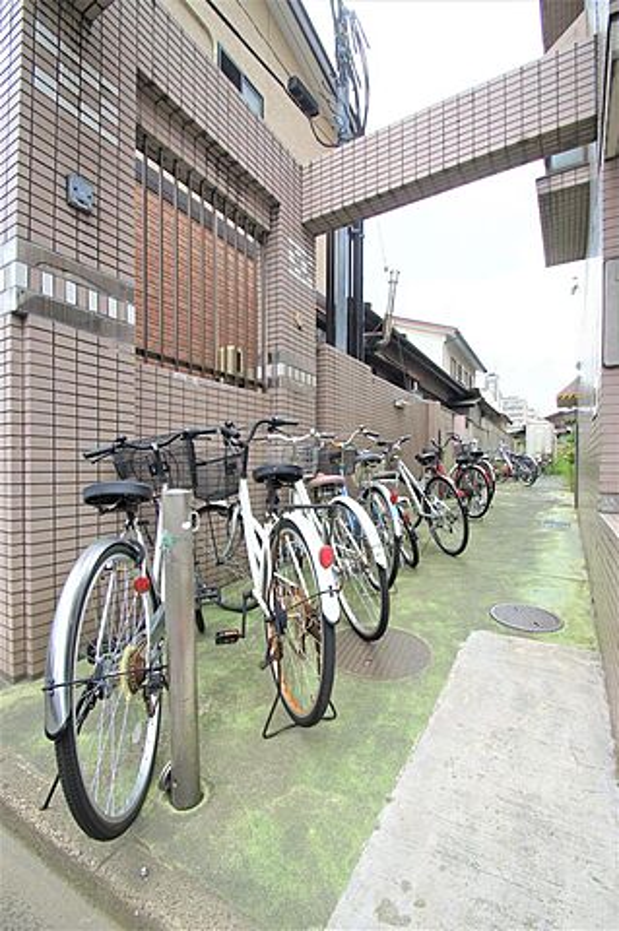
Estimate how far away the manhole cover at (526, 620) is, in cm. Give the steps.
Opposite edges: (489, 613), (563, 623)
Physical size ≈ 41.2 cm
Size in the image = √((563 − 489)² + (623 − 613)²) = 75 px
Focal length ≈ 390 px
Distance from the camera = focal length × physical size ÷ size in the image = 390 × 41.2 ÷ 75 = 214.2 cm
